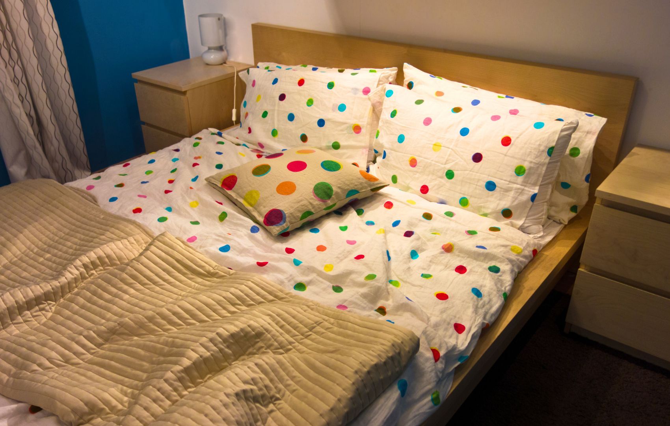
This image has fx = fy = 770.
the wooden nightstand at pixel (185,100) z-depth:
3.68 m.
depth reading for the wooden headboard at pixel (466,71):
3.21 m.
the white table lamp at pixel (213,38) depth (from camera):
3.89 m.
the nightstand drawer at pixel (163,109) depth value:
3.78 m.
